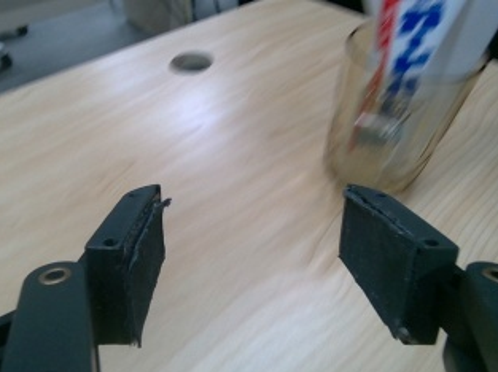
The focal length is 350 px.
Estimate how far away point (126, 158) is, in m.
0.295
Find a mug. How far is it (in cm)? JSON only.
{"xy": [396, 120], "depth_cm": 19.9}
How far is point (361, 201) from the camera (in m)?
0.091
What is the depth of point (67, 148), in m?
0.306
